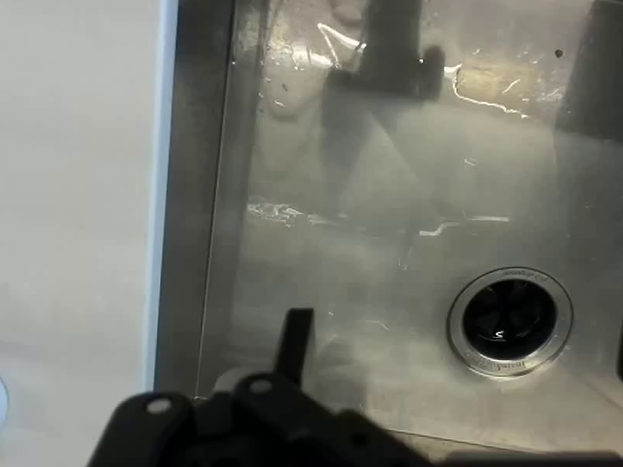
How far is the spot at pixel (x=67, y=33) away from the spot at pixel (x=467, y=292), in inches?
Around 14.5 inches.

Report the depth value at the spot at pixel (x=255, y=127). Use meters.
Around 0.473 meters.

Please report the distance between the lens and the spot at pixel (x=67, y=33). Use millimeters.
Around 293 millimeters.

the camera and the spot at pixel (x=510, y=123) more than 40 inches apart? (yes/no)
No.

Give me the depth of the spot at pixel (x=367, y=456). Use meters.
Around 0.086 meters.

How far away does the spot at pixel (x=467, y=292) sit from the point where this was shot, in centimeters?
Around 50.8 centimeters.

